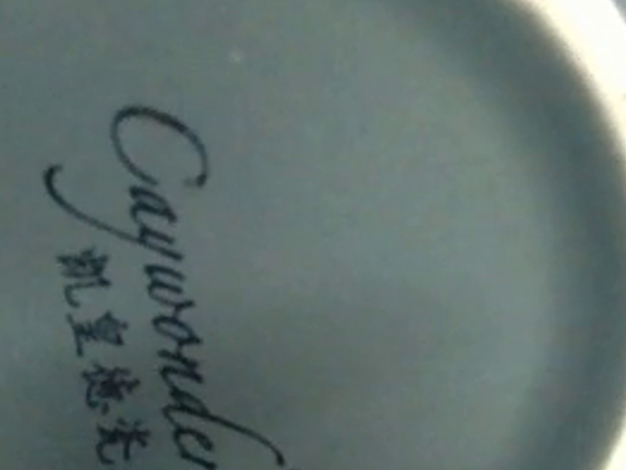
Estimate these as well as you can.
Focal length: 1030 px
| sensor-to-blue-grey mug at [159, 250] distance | 67 millimetres |
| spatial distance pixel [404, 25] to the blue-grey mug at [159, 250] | 21 millimetres |
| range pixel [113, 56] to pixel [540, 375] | 35 millimetres |
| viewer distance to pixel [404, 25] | 63 millimetres |
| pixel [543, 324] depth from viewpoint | 69 millimetres |
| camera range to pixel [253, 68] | 63 millimetres |
